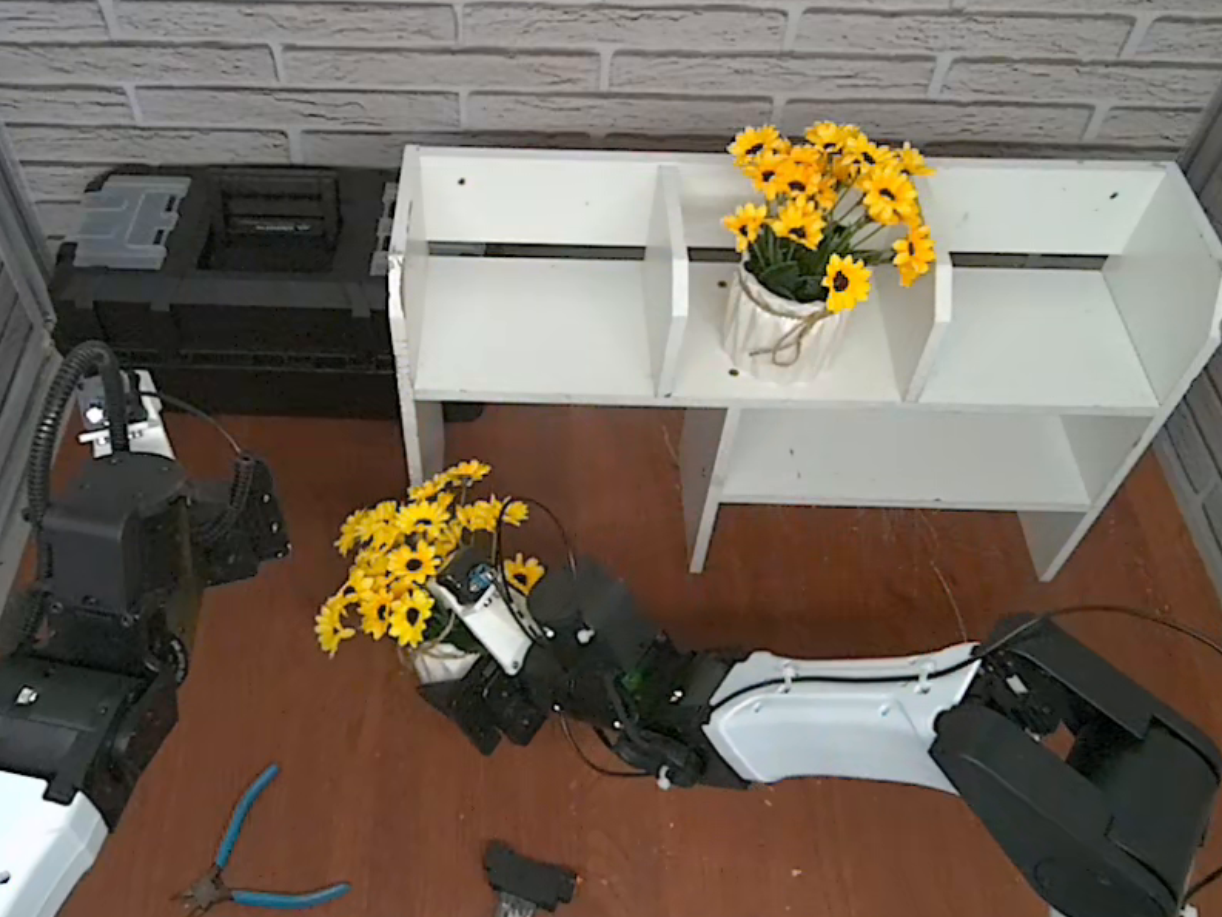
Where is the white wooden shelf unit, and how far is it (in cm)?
(1059, 305), 90.2 cm
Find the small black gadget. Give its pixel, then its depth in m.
(523, 891), 0.835 m
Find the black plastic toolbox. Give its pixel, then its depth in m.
(205, 290), 1.016 m
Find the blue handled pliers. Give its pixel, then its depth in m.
(214, 893), 0.840 m
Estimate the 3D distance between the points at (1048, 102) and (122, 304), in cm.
89.3
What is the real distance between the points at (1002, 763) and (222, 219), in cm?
82.1
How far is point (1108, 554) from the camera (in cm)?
104.6
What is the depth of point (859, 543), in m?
1.05
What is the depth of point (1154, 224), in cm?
86.0
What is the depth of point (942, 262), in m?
0.77
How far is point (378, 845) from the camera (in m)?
0.87
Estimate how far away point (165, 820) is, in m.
0.88
